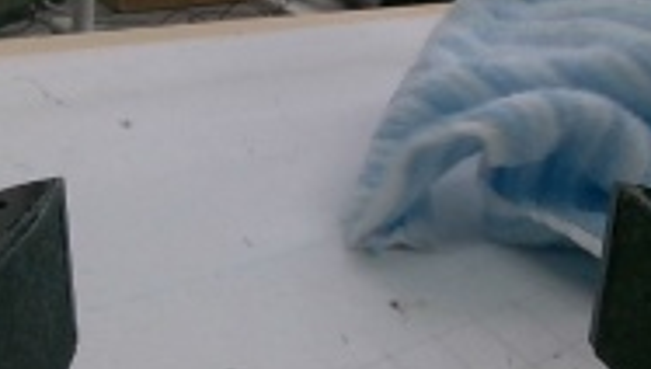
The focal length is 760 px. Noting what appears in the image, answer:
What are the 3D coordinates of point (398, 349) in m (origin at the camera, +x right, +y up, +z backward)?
(0.022, -0.052, -0.238)

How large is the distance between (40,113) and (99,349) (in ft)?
0.52

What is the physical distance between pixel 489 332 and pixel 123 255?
12.5cm

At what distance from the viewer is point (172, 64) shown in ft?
1.35

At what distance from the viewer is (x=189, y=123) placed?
1.152ft

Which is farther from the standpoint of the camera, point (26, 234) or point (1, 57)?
point (1, 57)

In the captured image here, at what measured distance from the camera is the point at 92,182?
0.29 metres

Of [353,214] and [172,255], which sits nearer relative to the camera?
[172,255]

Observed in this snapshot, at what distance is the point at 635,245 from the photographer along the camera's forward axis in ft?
0.32

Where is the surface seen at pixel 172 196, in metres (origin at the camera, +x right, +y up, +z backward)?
(-0.061, -0.005, -0.294)

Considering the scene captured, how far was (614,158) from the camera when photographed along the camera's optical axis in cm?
27.6

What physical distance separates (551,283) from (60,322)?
225 millimetres

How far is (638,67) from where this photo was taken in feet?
0.93

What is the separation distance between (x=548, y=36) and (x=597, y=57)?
0.086 ft

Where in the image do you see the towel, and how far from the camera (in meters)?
(638, 123), 0.277 meters

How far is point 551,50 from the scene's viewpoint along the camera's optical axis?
29.8 centimetres

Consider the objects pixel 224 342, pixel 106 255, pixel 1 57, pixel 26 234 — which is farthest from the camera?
pixel 1 57

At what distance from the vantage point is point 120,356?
0.700ft
